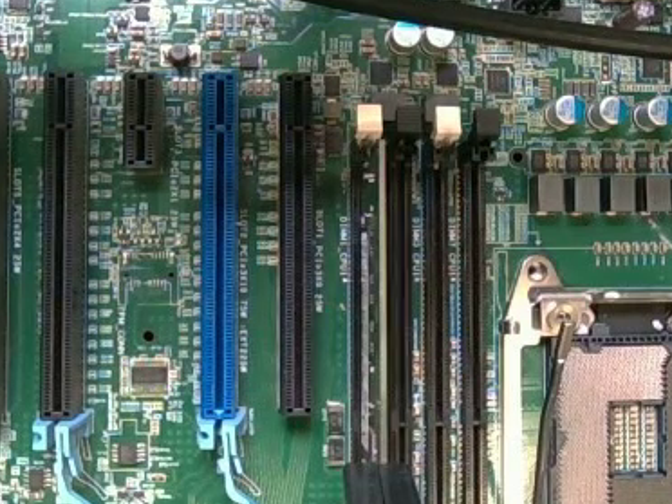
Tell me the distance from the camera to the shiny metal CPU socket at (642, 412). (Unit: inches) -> 8.0in.
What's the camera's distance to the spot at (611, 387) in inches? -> 8.0in.
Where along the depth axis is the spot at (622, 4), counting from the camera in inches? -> 8.1in.
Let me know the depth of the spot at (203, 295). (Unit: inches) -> 7.4in.
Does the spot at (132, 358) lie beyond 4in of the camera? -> Yes.
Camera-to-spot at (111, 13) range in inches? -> 7.6in.
